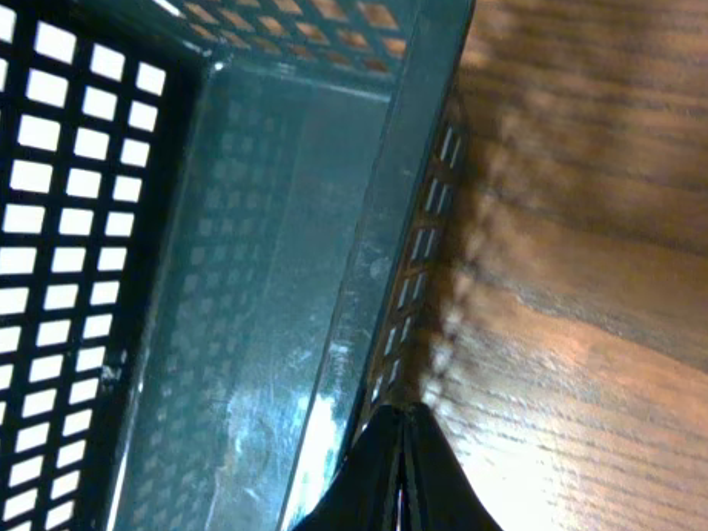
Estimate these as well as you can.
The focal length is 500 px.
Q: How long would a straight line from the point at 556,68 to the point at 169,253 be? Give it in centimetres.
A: roughly 14.9 centimetres
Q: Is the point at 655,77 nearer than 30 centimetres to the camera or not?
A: yes
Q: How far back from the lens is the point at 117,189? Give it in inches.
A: roughly 6.8 inches
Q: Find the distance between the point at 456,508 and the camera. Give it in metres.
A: roughly 0.060 metres
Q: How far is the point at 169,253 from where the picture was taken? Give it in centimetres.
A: roughly 19.5 centimetres
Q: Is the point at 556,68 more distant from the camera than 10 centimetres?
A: yes
